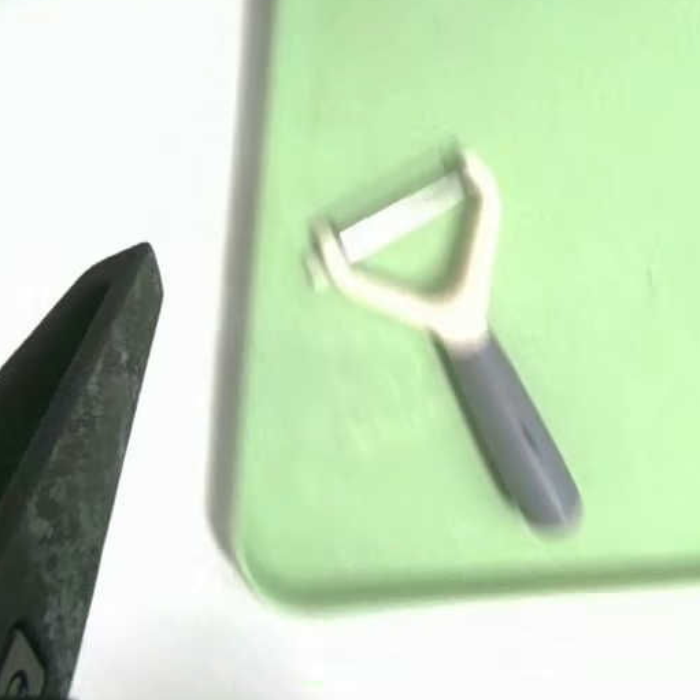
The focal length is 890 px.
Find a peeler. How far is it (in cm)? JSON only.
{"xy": [450, 313], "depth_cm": 31.0}
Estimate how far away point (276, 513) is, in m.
0.317
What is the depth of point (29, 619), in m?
0.079
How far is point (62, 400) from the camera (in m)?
0.090
